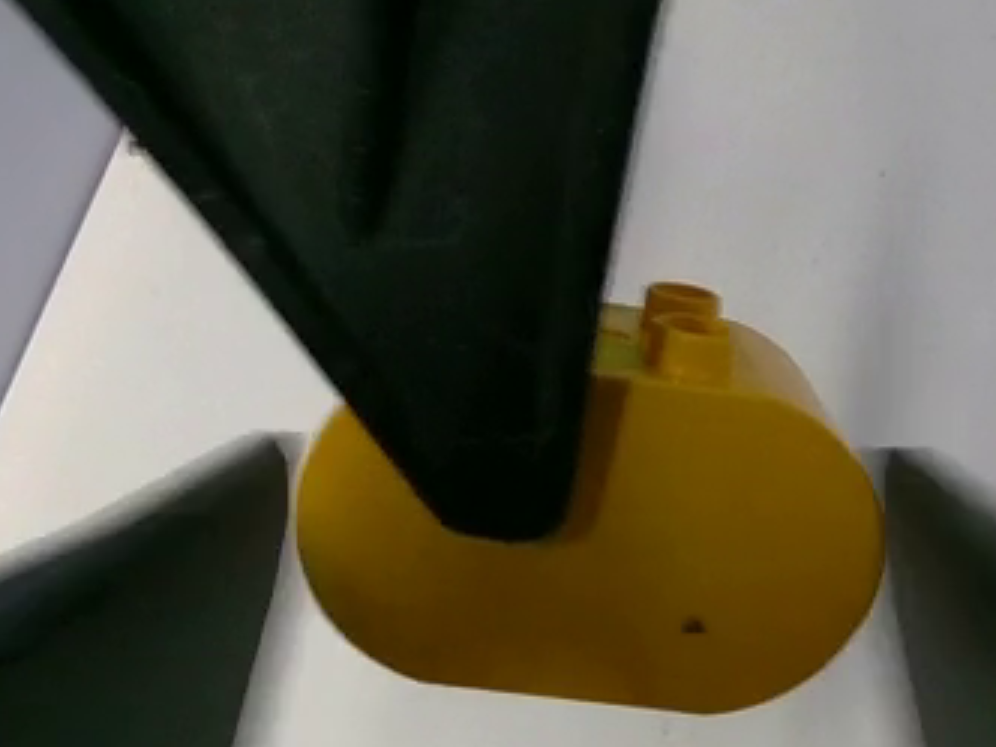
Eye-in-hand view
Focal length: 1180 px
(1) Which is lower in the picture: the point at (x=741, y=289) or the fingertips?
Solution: The fingertips are lower in the picture.
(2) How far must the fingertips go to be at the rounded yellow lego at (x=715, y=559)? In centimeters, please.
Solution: The gap is 3.3cm.
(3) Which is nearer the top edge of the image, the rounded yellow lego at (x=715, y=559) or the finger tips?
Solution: The finger tips are nearer the top of the image than the rounded yellow lego at (x=715, y=559).
